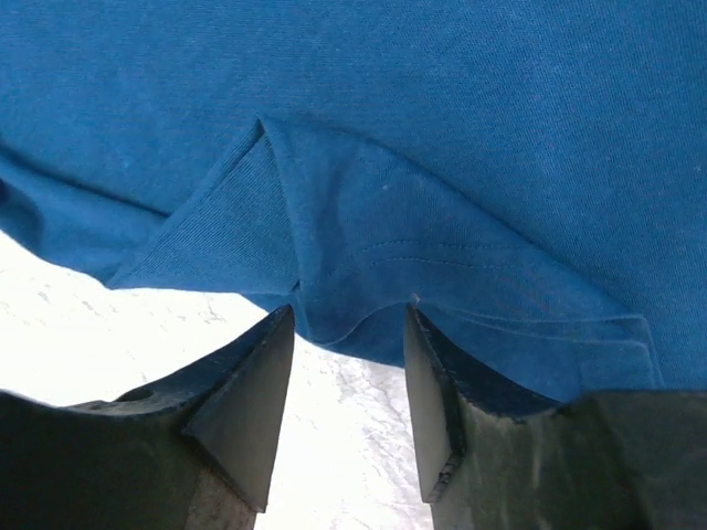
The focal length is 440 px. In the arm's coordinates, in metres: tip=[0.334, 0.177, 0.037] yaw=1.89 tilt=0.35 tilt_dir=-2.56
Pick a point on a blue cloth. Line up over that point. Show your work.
Blue cloth: pixel (489, 165)
Going straight down, the gripper lands at: (350, 300)
Offset right in the image ≈ 0.044 m
Offset up in the image ≈ 0.048 m
Image right, in the arm's axes = (cos(yaw), sin(yaw)) = (cos(1.89), sin(1.89)) = (-0.314, 0.949)
Image up, in the arm's axes = (-sin(yaw), cos(yaw)) = (-0.949, -0.314)
Move = offset right * image right + offset up * image up = 0.044 * (-0.314, 0.949) + 0.048 * (-0.949, -0.314) = (-0.059, 0.027) m
New position = tip + move = (0.334, 0.177) + (-0.059, 0.027) = (0.275, 0.204) m
Length of the move = sqrt((-0.059)^2 + 0.027^2) = 0.065 m
Lined up to begin with (within 0.02 m)? 0.065 >= 0.02, so no
